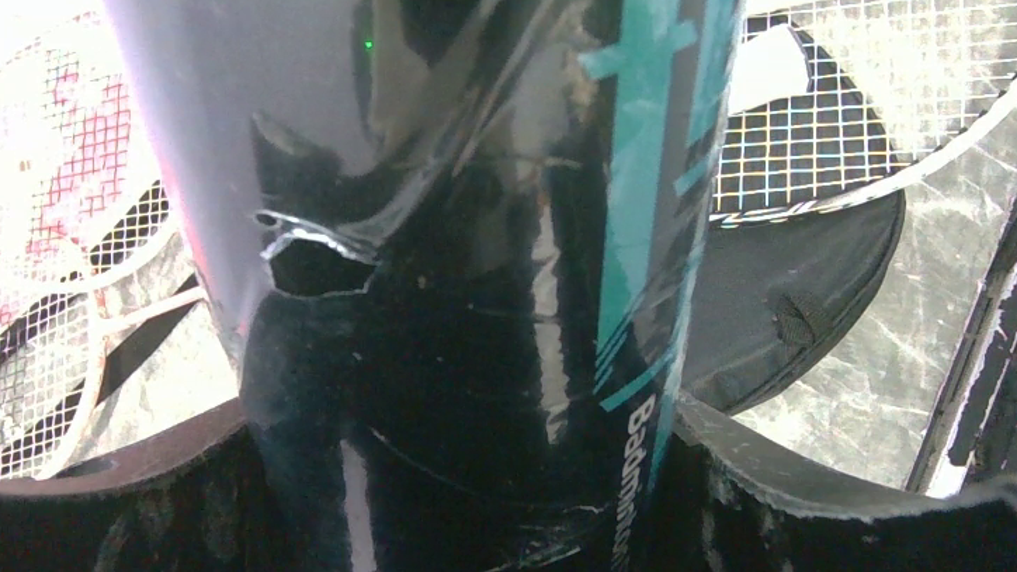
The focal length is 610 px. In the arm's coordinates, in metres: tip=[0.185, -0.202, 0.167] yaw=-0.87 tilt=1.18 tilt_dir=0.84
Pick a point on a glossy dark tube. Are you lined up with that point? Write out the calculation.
Glossy dark tube: pixel (433, 113)
Where the gripper would land if lowered vertically: (483, 360)
Error right in the picture ≈ 0.031 m, after correcting for the viewing angle (in raw pixels, the point is left of the landing spot)
Error up in the picture ≈ 0.005 m
Picture right, in the arm's axes = (cos(yaw), sin(yaw)) = (cos(-0.87), sin(-0.87)) = (0.645, -0.764)
Picture up, in the arm's axes = (-sin(yaw), cos(yaw)) = (0.764, 0.645)
Move = error right × picture right + error up × picture up = 0.031 × (0.645, -0.764) + 0.005 × (0.764, 0.645) = (0.024, -0.020) m
Goal = tip + move = (0.185, -0.202) + (0.024, -0.020) = (0.209, -0.222) m
Distance to move = √(0.024² + (-0.020)²) = 0.031 m
Lined up (within 0.02 m)? 0.031 ≥ 0.02, so no
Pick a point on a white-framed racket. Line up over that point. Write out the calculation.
White-framed racket: pixel (884, 70)
Where the gripper would land if lowered vertically: (483, 360)
Error right in the picture ≈ 0.141 m
Error up in the picture ≈ 0.150 m
Picture right, in the arm's axes = (cos(yaw), sin(yaw)) = (cos(-0.87), sin(-0.87)) = (0.645, -0.764)
Picture up, in the arm's axes = (-sin(yaw), cos(yaw)) = (0.764, 0.645)
Move = error right × picture right + error up × picture up = 0.141 × (0.645, -0.764) + 0.150 × (0.764, 0.645) = (0.206, -0.011) m
Goal = tip + move = (0.185, -0.202) + (0.206, -0.011) = (0.391, -0.213) m
Distance to move = √(0.206² + (-0.011)²) = 0.206 m
Lined up to begin with (within 0.02 m)? 0.206 ≥ 0.02, so no
